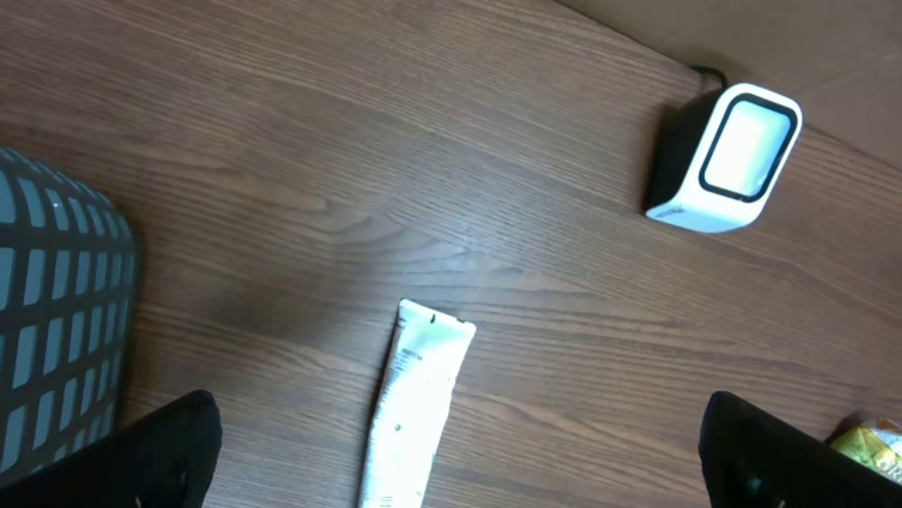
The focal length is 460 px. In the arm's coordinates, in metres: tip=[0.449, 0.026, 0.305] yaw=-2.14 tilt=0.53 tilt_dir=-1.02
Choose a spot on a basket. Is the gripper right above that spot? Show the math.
Basket: at (57, 339)
Going straight down, the gripper lands at: (362, 300)
Offset right in the picture ≈ -0.166 m
Offset up in the picture ≈ -0.010 m
Picture right, in the arm's axes = (cos(yaw), sin(yaw)) = (cos(-2.14), sin(-2.14)) = (-0.539, -0.842)
Picture up, in the arm's axes = (-sin(yaw), cos(yaw)) = (0.842, -0.539)
Move = offset right · picture right + offset up · picture up = -0.166 · (-0.539, -0.842) + (-0.010) · (0.842, -0.539) = (0.081, 0.145) m
Target = tip + move = (0.449, 0.026) + (0.081, 0.145) = (0.530, 0.171) m
Length of the move = √(0.081² + 0.145²) = 0.166 m
Lined up (within 0.02 m)? 0.166 ≥ 0.02, so no
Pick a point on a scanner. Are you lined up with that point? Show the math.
Scanner: at (726, 158)
Going straight down, the gripper lands at: (362, 300)
Offset right in the picture ≈ 0.302 m
Offset up in the picture ≈ 0.128 m
Picture right, in the arm's axes = (cos(yaw), sin(yaw)) = (cos(-2.14), sin(-2.14)) = (-0.539, -0.842)
Picture up, in the arm's axes = (-sin(yaw), cos(yaw)) = (0.842, -0.539)
Move = offset right · picture right + offset up · picture up = 0.302 · (-0.539, -0.842) + 0.128 · (0.842, -0.539) = (-0.055, -0.323) m
Target = tip + move = (0.449, 0.026) + (-0.055, -0.323) = (0.394, -0.297) m
Length of the move = √((-0.055)² + (-0.323)²) = 0.328 m
Lined up (within 0.02 m)? 0.328 ≥ 0.02, so no
